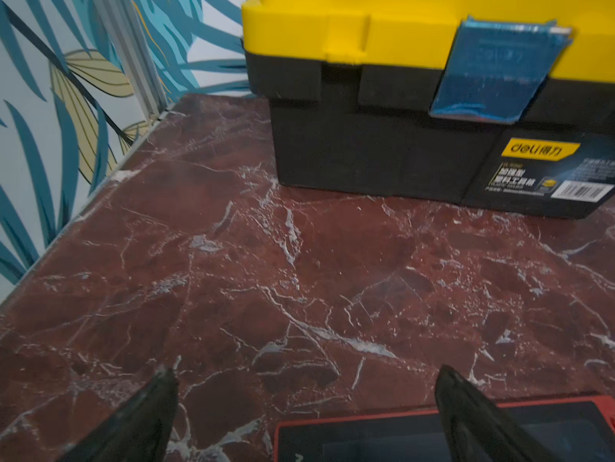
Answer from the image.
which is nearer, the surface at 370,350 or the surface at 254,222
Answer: surface at 370,350
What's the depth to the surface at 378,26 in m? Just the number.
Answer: 0.166
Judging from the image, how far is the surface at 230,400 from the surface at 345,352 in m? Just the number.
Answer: 0.083
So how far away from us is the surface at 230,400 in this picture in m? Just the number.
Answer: 0.169
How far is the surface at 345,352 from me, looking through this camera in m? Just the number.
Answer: 0.190
